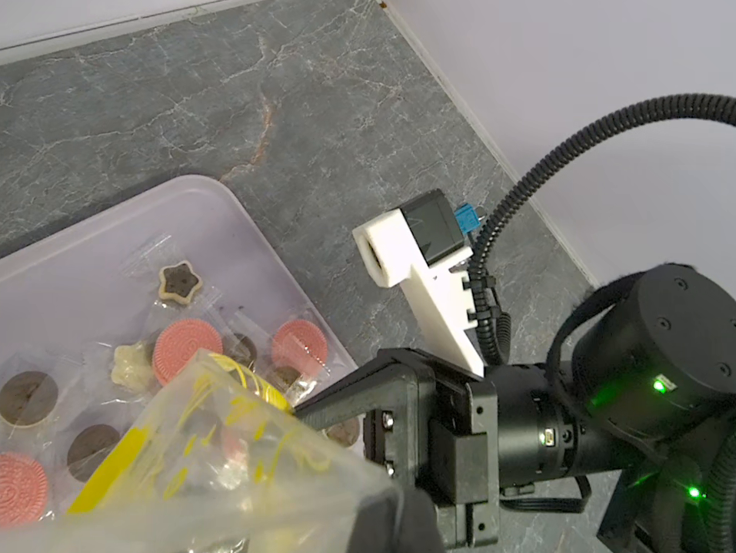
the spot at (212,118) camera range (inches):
18.1
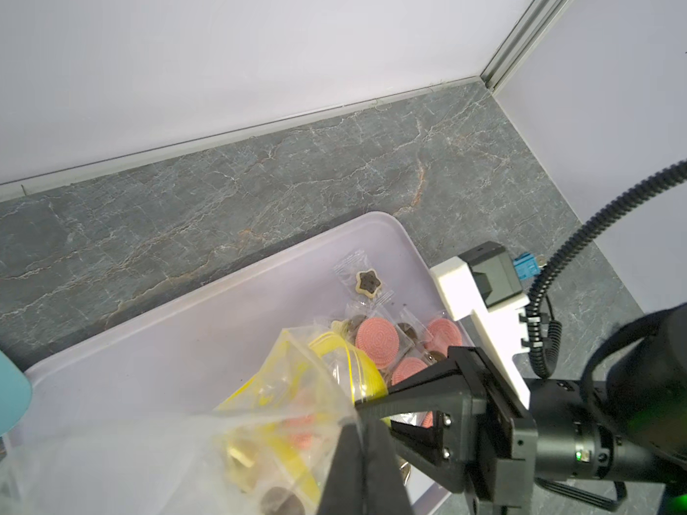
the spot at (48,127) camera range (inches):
12.0
